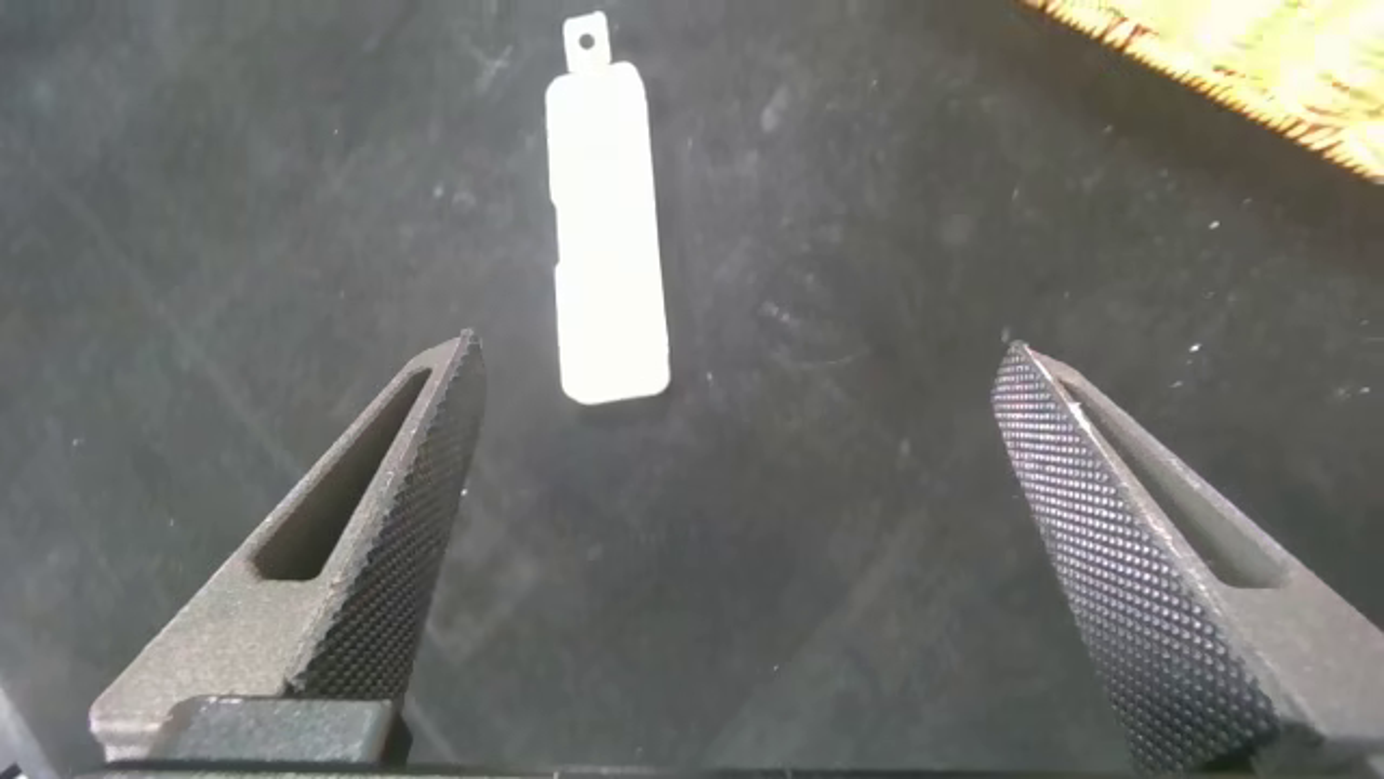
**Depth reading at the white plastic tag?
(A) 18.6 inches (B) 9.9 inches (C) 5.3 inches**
(B)

